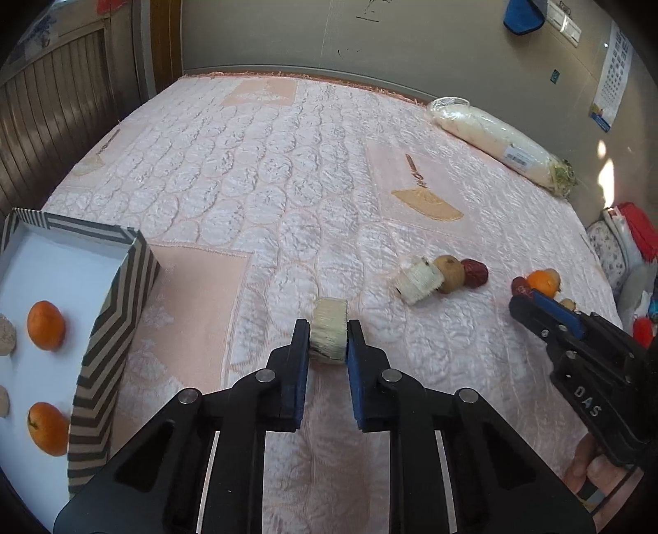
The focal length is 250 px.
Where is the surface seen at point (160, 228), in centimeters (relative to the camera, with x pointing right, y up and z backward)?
(-12.0, 2.9, -15.4)

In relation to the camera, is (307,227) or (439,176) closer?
(307,227)

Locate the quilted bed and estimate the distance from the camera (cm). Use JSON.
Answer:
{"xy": [288, 173], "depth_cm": 20.5}

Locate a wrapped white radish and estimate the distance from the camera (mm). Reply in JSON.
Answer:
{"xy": [502, 144], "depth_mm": 291}

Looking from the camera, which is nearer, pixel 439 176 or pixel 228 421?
pixel 228 421

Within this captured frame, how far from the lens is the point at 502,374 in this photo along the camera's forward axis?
134 mm

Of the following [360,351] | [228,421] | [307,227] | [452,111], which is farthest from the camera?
[452,111]

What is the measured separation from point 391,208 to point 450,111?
0.844 ft

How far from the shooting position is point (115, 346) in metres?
0.092

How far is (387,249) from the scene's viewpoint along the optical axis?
17.5 centimetres

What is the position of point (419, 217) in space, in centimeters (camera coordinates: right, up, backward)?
(8.1, 4.4, -20.4)

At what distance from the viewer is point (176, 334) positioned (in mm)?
119

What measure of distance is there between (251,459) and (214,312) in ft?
0.319

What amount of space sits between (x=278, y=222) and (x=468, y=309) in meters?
0.149

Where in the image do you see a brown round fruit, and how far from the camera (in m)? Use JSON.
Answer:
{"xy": [451, 273], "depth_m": 0.150}

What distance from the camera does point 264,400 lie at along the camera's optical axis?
7.2 cm

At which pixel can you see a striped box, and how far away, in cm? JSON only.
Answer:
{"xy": [111, 329], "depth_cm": 8.9}

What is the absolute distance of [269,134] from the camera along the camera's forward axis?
0.788 ft

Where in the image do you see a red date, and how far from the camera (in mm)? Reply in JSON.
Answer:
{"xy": [476, 272], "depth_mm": 161}

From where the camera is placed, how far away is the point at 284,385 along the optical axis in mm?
77

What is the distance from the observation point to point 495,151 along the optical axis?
0.308 meters

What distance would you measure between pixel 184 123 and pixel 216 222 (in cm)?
19.6
